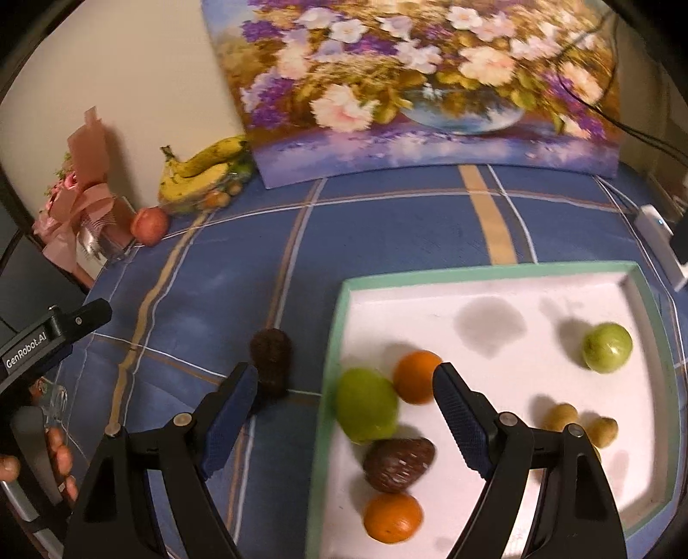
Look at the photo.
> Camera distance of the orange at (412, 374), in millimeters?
151 millimeters.
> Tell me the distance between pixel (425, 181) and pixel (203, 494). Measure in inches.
13.5 inches.
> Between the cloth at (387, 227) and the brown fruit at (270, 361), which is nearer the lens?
The brown fruit.
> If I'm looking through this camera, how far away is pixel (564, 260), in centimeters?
18.2 centimeters.
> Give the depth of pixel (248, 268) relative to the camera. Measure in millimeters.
290 millimeters.
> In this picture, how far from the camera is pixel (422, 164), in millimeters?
318 millimeters.
